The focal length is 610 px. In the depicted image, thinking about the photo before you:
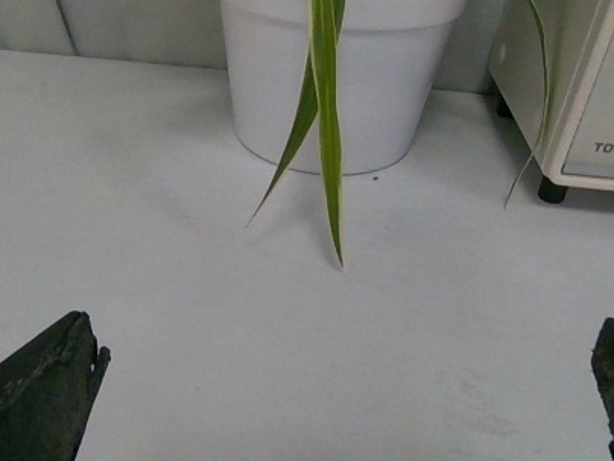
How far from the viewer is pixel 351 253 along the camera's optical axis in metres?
0.355

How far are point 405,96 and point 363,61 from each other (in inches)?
1.89

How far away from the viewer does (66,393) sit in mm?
87

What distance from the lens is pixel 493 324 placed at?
0.318 metres

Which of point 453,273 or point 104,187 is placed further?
point 104,187

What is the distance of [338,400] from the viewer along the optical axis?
0.266 m

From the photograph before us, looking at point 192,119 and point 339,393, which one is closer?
point 339,393

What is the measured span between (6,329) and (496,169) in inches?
13.61

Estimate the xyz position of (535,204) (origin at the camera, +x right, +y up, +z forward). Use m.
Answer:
(0.156, 0.018, 0.421)

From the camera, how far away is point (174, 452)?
0.237m

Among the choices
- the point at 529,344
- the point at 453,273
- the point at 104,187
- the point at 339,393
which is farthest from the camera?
the point at 104,187

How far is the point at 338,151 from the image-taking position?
29.3 centimetres

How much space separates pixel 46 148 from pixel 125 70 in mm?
165

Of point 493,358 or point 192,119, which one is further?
point 192,119

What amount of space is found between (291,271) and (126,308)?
9.0 centimetres

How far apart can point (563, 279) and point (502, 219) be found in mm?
61

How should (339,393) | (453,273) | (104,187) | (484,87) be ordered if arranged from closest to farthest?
(339,393)
(453,273)
(104,187)
(484,87)

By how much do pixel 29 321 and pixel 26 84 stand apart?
30.8 centimetres

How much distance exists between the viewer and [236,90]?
0.428m

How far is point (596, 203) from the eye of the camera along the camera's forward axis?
43.0 centimetres

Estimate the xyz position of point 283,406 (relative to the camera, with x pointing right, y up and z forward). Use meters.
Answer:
(-0.010, -0.076, 0.261)

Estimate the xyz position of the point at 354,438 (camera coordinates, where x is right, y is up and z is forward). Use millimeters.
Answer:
(20, -85, 251)

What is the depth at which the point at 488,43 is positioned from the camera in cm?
53.2
